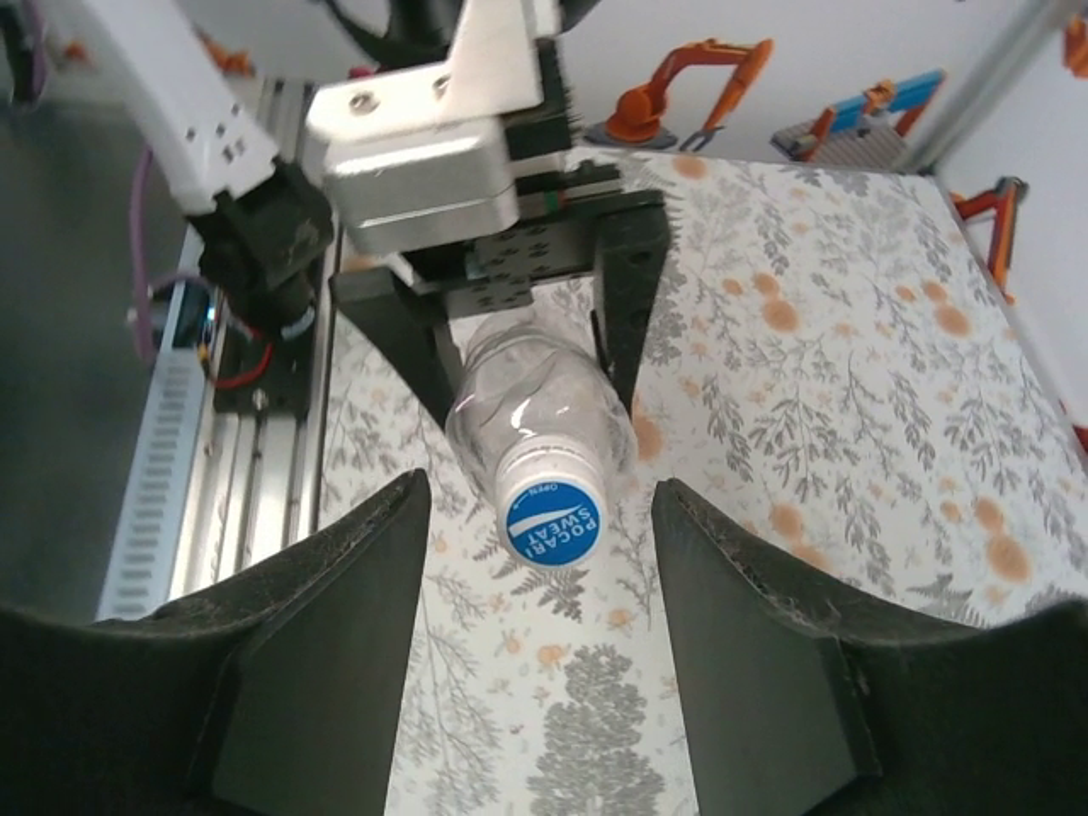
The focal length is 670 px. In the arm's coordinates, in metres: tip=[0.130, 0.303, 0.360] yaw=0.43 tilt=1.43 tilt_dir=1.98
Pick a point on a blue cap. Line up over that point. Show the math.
Blue cap: pixel (556, 521)
Where the gripper would land: (522, 532)
Error right in the picture ≈ 0.009 m
Error up in the picture ≈ 0.003 m
Picture right, in the arm's axes = (cos(yaw), sin(yaw)) = (cos(0.43), sin(0.43)) = (0.909, 0.417)
Picture up, in the arm's axes = (-sin(yaw), cos(yaw)) = (-0.417, 0.909)
Move = error right × picture right + error up × picture up = 0.009 × (0.909, 0.417) + 0.003 × (-0.417, 0.909) = (0.007, 0.006) m
New position = tip + move = (0.130, 0.303) + (0.007, 0.006) = (0.137, 0.309) m
Distance to move = √(0.007² + 0.006²) = 0.009 m
Already lined up (within 0.02 m)? 0.009 < 0.02, so yes
